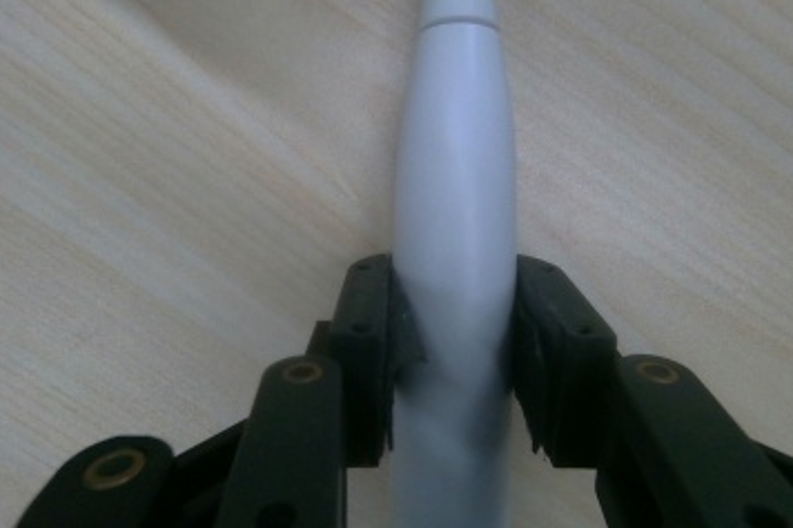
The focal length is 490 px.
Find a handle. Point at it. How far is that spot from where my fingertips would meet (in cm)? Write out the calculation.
Where the fingertips would meet: at (442, 297), depth ≈ 11.2 cm
Handle: at (457, 161), depth ≈ 8.3 cm
Ahead = object depth - fingertip depth = 8.3 - 11.2 = -2.9 cm
Right of the fingertips ≈ 0.0 cm
Down from the fingertips ≈ -2.5 cm
Distance = sqrt(ahead^2 + right^2 + down^2) = sqrt((-2.9)^2 + 0.0^2 + (-2.5)^2) = 3.8 cm
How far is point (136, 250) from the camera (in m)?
0.112
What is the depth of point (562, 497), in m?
0.108
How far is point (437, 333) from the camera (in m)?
0.087
